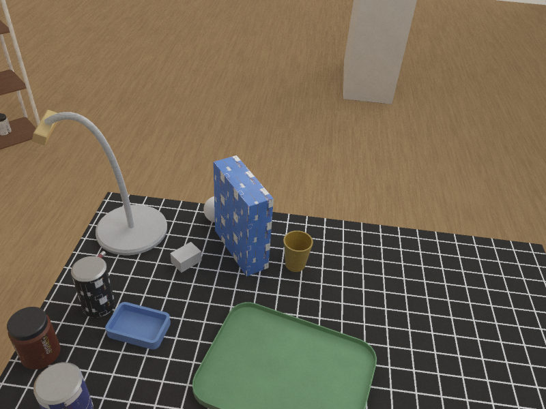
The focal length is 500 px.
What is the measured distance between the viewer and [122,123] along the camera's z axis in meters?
2.786

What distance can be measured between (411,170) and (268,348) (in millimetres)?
1831

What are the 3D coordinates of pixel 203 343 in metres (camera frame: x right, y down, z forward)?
(-0.140, 0.278, 0.999)

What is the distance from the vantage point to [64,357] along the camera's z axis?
0.958 m

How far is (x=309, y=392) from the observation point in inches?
36.55

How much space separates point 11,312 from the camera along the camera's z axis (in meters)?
1.808

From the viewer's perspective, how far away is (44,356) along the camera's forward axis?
0.916 meters

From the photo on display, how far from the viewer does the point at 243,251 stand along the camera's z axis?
43.31 inches

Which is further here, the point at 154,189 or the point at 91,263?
the point at 154,189

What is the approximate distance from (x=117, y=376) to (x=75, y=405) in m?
0.129

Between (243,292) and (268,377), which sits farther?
(243,292)

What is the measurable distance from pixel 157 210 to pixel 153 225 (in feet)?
0.180

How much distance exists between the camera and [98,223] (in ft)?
3.979

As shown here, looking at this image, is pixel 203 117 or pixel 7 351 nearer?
pixel 7 351

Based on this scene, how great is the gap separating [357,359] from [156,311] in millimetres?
417

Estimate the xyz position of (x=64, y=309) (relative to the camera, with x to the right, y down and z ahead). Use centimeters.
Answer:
(-43.4, 21.9, 104.0)

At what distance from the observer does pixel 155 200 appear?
1.315 m
